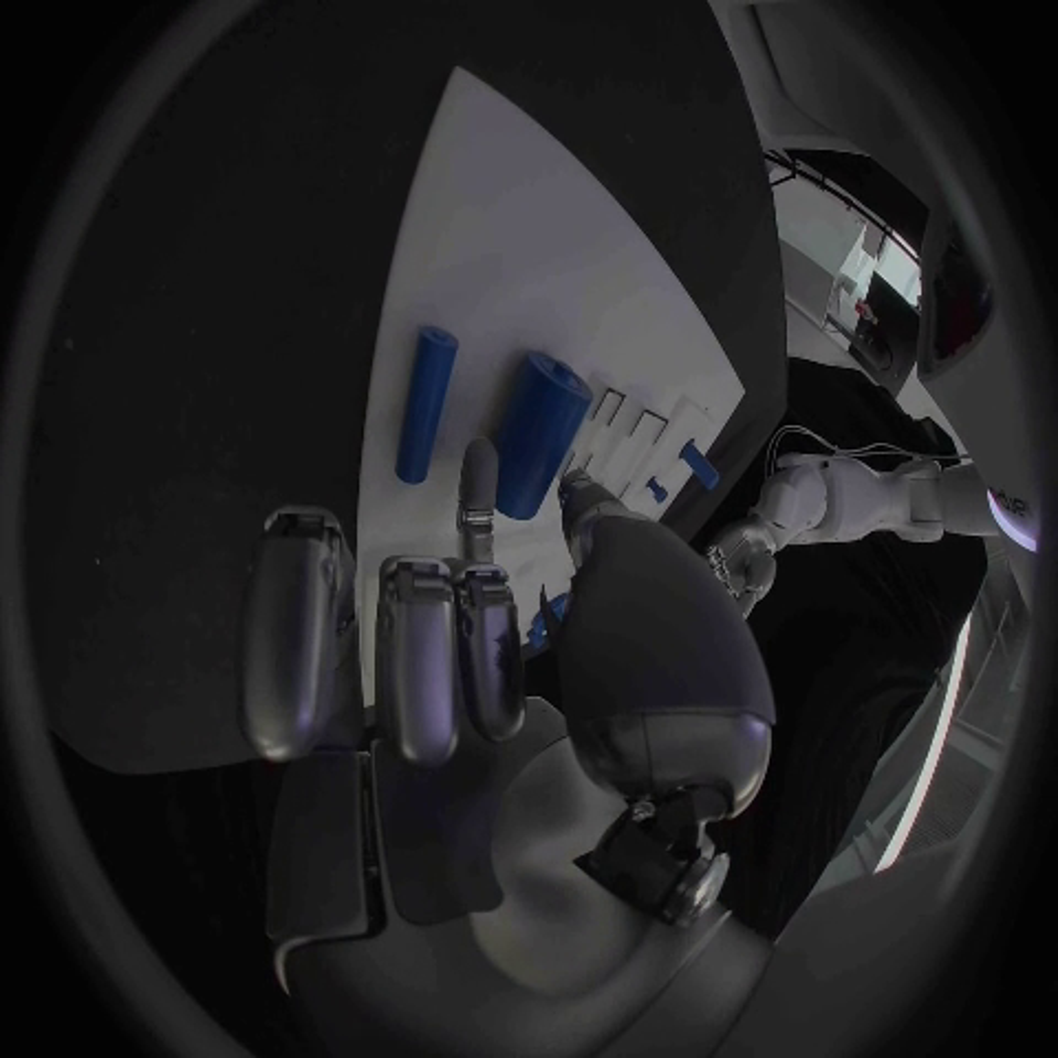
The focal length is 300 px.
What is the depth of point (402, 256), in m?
0.071
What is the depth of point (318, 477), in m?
0.107
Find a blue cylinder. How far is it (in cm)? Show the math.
Location: (549, 406)
Edge pixels: (502, 423), (566, 454)
Span in the image = sqrt((566 - 502)^2 + (454 - 423)^2) = 71 px
Real span ≈ 2.9 cm
Depth = focal length * real span / span in the image = 300 * 2.9 / 71 = 12.3 cm
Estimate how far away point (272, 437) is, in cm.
8.4
